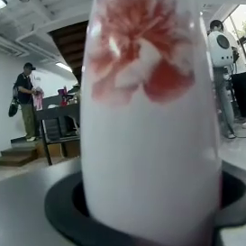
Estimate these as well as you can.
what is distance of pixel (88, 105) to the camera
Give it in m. 0.070m
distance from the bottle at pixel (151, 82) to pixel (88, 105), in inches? 1.3in
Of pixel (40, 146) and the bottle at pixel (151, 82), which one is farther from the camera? Pixel (40, 146)
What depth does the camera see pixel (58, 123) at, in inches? 102.0in
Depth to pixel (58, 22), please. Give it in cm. 239.2cm
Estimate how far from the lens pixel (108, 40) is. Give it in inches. 2.3in
